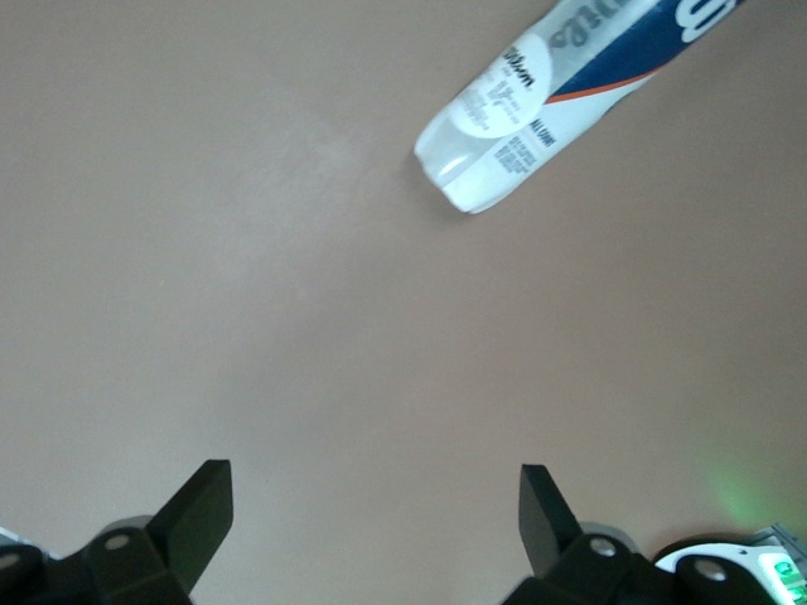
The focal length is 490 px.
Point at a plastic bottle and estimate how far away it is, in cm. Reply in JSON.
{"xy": [593, 51], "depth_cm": 27.7}
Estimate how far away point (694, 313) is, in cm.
43.0
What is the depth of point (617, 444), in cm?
51.2
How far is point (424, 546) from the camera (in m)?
0.626
